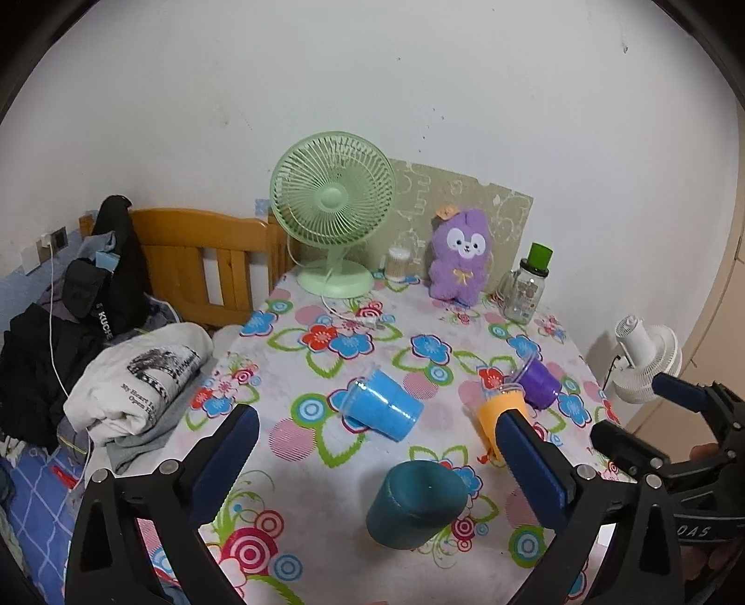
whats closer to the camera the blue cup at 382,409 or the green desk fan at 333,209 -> the blue cup
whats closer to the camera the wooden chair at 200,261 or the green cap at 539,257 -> the green cap
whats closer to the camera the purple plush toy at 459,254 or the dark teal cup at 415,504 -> the dark teal cup
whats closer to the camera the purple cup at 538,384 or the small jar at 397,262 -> the purple cup
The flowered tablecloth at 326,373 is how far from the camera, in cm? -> roughly 40.8 centimetres
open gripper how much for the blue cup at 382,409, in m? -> roughly 0.083 metres
